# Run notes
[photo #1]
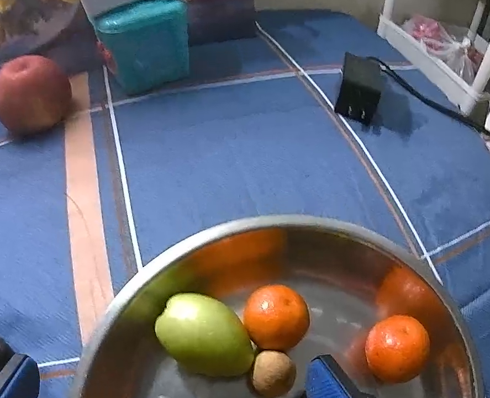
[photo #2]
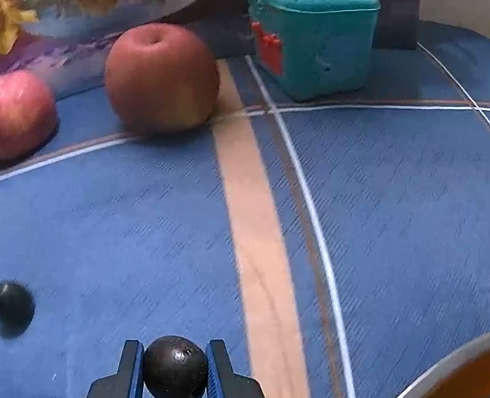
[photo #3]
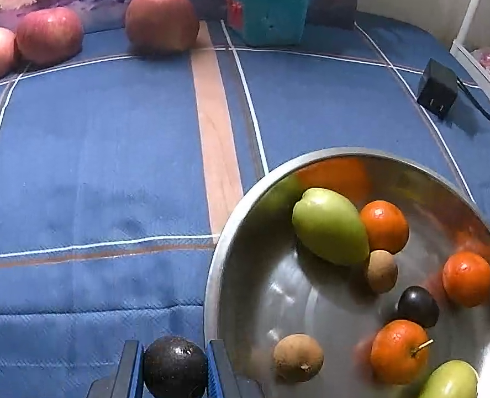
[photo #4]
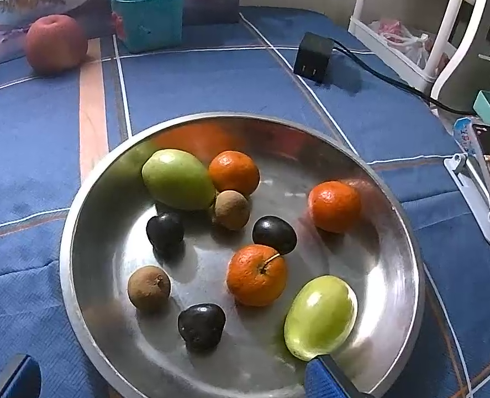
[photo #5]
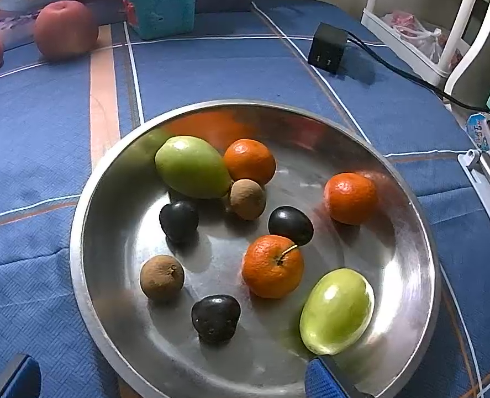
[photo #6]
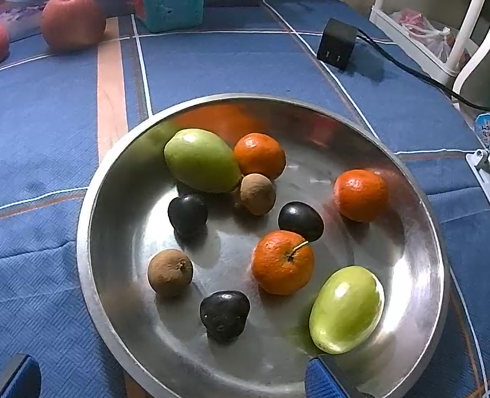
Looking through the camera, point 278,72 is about 34.0 centimeters away.
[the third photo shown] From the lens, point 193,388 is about 9.9 centimeters away.
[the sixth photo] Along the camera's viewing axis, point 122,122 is 26.6 centimeters out.
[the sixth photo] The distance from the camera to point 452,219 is 26.4 centimeters.
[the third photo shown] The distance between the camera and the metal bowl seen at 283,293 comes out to 19.5 centimeters.
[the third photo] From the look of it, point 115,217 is 21.1 centimeters from the camera.
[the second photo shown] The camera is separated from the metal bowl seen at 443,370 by 10.6 centimeters.
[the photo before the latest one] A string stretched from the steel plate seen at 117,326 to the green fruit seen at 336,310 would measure 11.5 centimeters.
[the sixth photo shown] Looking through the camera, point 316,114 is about 25.6 centimeters away.
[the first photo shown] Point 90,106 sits 29.5 centimeters from the camera.
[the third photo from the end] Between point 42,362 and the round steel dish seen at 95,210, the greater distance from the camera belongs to the round steel dish seen at 95,210.
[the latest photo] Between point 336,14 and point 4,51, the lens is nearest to point 4,51.
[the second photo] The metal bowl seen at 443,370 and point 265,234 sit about 11.0 centimeters from each other.
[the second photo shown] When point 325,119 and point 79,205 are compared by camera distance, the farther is point 325,119.
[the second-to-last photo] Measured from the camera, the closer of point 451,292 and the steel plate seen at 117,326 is the steel plate seen at 117,326.
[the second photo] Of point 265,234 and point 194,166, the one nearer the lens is point 265,234.
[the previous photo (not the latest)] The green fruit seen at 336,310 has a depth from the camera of 16.6 centimeters.
